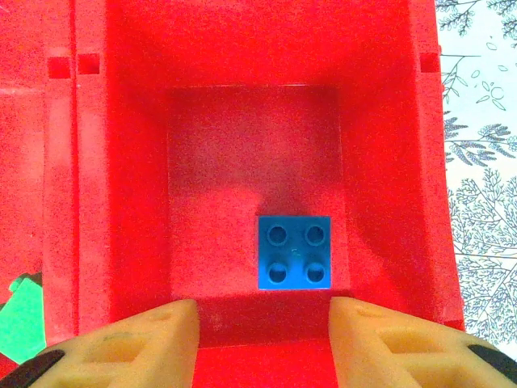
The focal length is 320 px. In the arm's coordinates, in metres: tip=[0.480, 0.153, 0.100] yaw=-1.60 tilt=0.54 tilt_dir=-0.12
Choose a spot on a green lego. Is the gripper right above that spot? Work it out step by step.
Green lego: pixel (22, 325)
Spot straight below the gripper: (258, 287)
Gap right in the image: about -0.101 m
Gap up in the image: about -0.014 m
Image right, in the arm's axes = (cos(yaw), sin(yaw)) = (cos(-1.60), sin(-1.60)) = (-0.029, -1.000)
Image up, in the arm's axes = (-sin(yaw), cos(yaw)) = (1.000, -0.029)
Move = gap right * image right + gap up * image up = -0.101 * (-0.029, -1.000) + (-0.014) * (1.000, -0.029) = (-0.011, 0.101) m
Target = tip + move = (0.480, 0.153) + (-0.011, 0.101) = (0.469, 0.254) m
Length of the move = sqrt((-0.011)^2 + 0.101^2) = 0.102 m
Lined up (within 0.02 m)? 0.102 >= 0.02, so no
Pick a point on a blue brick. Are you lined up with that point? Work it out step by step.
Blue brick: pixel (293, 242)
Spot straight below the gripper: (258, 287)
Gap right in the image: about 0.015 m
Gap up in the image: about 0.018 m
Image right, in the arm's axes = (cos(yaw), sin(yaw)) = (cos(-1.60), sin(-1.60)) = (-0.029, -1.000)
Image up, in the arm's axes = (-sin(yaw), cos(yaw)) = (1.000, -0.029)
Move = gap right * image right + gap up * image up = 0.015 * (-0.029, -1.000) + 0.018 * (1.000, -0.029) = (0.018, -0.016) m
Target = tip + move = (0.480, 0.153) + (0.018, -0.016) = (0.498, 0.137) m
Length of the move = sqrt(0.018^2 + (-0.016)^2) = 0.024 m
Lined up (within 0.02 m)? 0.024 >= 0.02, so no
